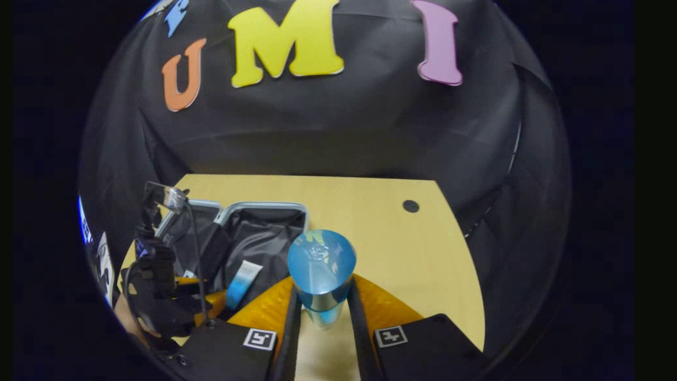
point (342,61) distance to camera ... 0.503 m
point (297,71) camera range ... 0.527 m
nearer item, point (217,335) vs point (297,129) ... point (217,335)
